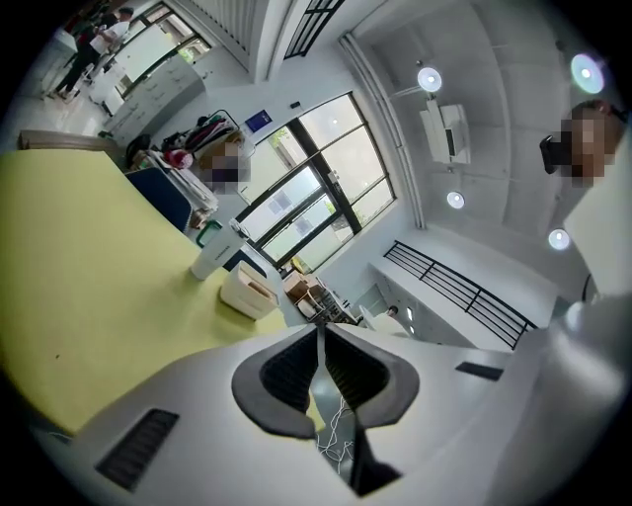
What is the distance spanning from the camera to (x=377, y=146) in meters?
3.786

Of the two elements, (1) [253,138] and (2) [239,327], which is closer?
(2) [239,327]

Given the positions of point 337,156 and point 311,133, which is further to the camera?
point 337,156

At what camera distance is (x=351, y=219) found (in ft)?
14.654

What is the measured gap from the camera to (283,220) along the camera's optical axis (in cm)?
367.5

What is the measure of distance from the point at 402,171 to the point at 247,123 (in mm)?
4368

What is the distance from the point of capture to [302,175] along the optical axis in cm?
342.0

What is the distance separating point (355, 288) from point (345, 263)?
1.340 metres

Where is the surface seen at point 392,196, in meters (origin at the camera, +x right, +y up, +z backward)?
(2.633, 1.959, -4.809)

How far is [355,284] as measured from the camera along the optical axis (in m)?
5.249

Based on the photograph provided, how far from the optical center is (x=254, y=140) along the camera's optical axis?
2432 millimetres

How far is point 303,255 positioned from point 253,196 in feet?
6.923

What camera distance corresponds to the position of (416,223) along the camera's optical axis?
5.099 m

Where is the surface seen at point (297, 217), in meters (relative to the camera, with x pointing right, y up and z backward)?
(-0.527, 0.873, -3.811)

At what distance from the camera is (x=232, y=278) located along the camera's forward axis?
48.7 cm

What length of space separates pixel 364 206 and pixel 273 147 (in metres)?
3.113

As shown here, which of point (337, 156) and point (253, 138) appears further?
point (337, 156)

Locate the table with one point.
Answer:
(79, 257)
